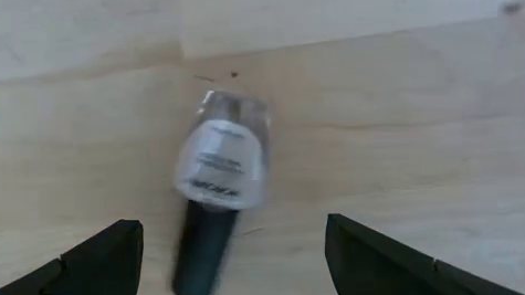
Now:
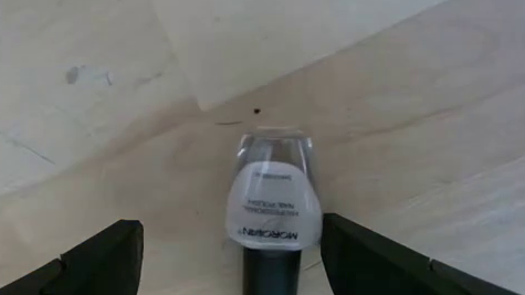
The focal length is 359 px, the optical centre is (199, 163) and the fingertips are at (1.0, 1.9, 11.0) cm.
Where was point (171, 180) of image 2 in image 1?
[134, 116]
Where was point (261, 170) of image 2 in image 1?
[218, 126]
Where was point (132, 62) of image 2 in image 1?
out of view
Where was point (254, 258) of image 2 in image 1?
[196, 211]
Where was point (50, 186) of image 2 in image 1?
[10, 88]
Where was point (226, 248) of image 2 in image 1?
[166, 195]
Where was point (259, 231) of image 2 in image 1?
[204, 183]
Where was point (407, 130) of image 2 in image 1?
[359, 133]
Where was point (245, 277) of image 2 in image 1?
[183, 230]
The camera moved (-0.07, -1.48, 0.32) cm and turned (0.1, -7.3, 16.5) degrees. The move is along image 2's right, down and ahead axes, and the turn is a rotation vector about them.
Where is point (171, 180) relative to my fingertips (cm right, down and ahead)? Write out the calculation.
In image 1: (134, 116)
Lens distortion: small
Corrected for the turn = (134, 116) rotated by (-0.1, 7.3, -16.5) degrees = (169, 131)
Parallax in y = 131 - 180 = -49 px
Pixels from centre = 131 - 163 = -32 px
Depth = (focal length · move down - pixels from centre · move ahead) / parallax = (359 · (-1.48) - (-32) · 0.32) / (-49) = (-531.32 - (-10.24)) / (-49) = -521.08 / (-49) = 10.6 cm
Right of the camera = (x - centre x) · depth / focal length = (171 - 199) · 10.6 / 359 = -0.8 cm
Down from the camera = (y - centre y) · depth / focal length = (180 - 163) · 10.6 / 359 = 0.5 cm
From the fingertips = (right, down, depth) - fingertips = (-0.8, 0.5, 10.6) - (1.0, 1.9, 11.0) = (-1.8, -1.4, -0.4) cm
If I closed now, would that point be between the fingertips? maybe
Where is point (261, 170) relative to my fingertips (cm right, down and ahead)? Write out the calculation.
In image 1: (218, 126)
Lens distortion: small
Corrected for the turn = (218, 126) rotated by (-0.1, 7.3, -16.5) degrees = (252, 116)
Parallax in y = 116 - 170 = -54 px
Pixels from centre = 116 - 163 = -47 px
Depth = (focal length · move down - pixels from centre · move ahead) / parallax = (359 · (-1.48) - (-47) · 0.32) / (-54) = (-531.32 - (-15.04)) / (-54) = -516.28 / (-54) = 9.6 cm
Right of the camera = (x - centre x) · depth / focal length = (261 - 199) · 9.6 / 359 = 1.7 cm
Down from the camera = (y - centre y) · depth / focal length = (170 - 163) · 9.6 / 359 = 0.2 cm
From the fingertips = (right, down, depth) - fingertips = (1.7, 0.2, 9.6) - (1.0, 1.9, 11.0) = (0.7, -1.7, -1.4) cm
If I closed now, would that point be between the fingertips? no
